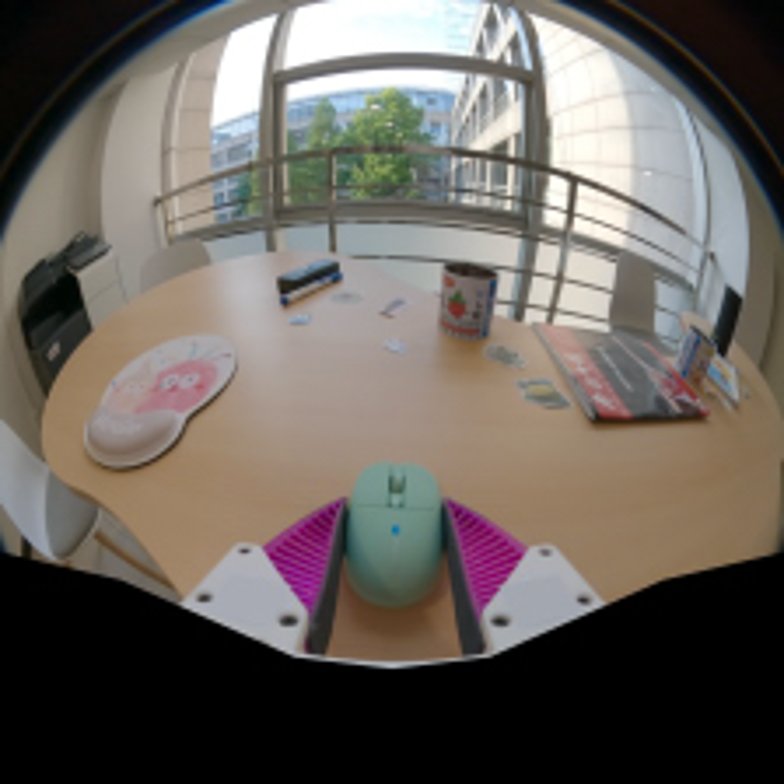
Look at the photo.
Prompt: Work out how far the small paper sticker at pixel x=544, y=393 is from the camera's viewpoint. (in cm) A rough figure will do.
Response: about 30 cm

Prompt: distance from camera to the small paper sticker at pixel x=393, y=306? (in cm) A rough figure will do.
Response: about 46 cm

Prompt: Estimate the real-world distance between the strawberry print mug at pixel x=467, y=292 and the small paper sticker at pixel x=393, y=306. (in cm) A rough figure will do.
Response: about 14 cm

